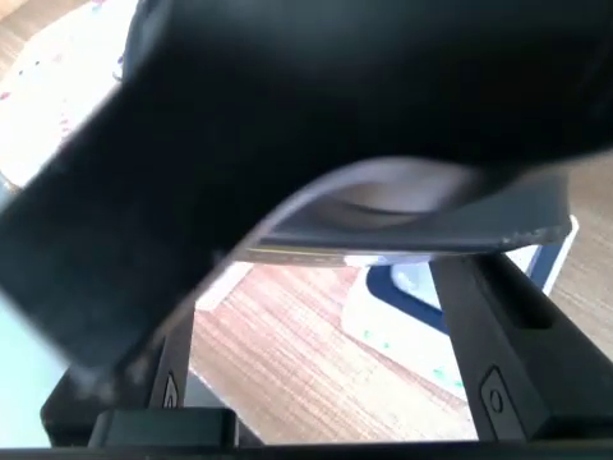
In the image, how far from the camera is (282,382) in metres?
0.265

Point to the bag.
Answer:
(46,88)

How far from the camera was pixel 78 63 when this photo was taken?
0.925 feet

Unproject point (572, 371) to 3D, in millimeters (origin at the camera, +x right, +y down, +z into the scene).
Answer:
(47, 25, 78)

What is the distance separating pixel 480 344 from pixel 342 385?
18.2 centimetres

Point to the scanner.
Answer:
[428,307]

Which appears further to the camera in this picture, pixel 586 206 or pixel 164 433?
pixel 586 206

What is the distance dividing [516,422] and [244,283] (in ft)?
0.775

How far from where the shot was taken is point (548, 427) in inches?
2.79

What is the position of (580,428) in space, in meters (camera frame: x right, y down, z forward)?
(0.044, 0.032, 0.070)

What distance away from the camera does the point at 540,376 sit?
7.6 cm

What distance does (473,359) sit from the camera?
97 millimetres

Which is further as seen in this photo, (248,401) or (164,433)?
(248,401)

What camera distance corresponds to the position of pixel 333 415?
0.829 feet

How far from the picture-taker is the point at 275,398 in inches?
10.24

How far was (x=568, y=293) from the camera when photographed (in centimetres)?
28.0

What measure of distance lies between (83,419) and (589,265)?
31.3 centimetres
